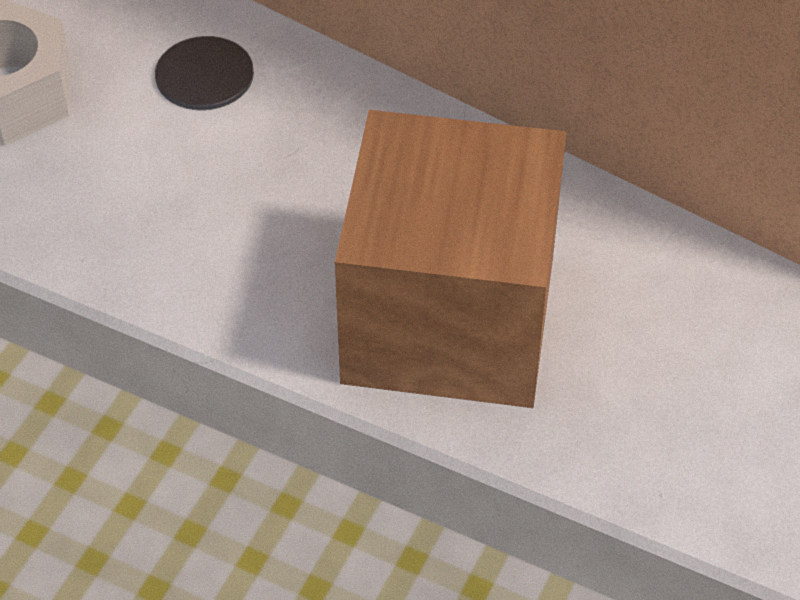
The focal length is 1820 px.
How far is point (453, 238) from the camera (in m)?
0.389
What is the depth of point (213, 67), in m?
0.480
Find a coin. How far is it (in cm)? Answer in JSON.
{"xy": [204, 73], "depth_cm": 47.9}
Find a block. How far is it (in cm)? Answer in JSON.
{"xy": [448, 257], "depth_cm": 38.6}
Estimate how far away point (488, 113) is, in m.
0.472
